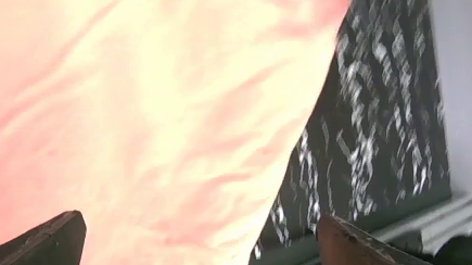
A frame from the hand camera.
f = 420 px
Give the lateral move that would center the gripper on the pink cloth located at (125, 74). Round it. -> 0.07 meters left
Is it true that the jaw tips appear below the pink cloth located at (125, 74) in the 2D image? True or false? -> true
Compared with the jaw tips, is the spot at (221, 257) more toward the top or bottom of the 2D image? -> bottom
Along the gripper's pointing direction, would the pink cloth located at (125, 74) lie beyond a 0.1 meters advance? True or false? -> true
